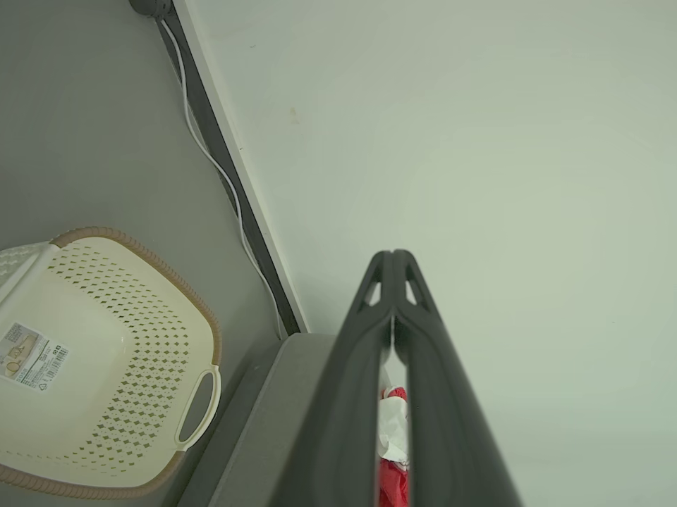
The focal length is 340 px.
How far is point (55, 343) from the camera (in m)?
0.384
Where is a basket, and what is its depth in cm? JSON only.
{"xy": [74, 335], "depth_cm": 40.6}
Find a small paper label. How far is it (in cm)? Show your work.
Location: (27, 358)
Endpoints: (14, 381), (40, 333)
Apparent span = √((40 - 14)² + (381 - 333)²) = 55 px
Actual span ≈ 5.4 cm
Depth = focal length × actual span / apparent span = 340 × 5.4 / 55 = 33.4 cm
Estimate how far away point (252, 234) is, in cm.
74.8
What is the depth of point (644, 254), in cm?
63.5
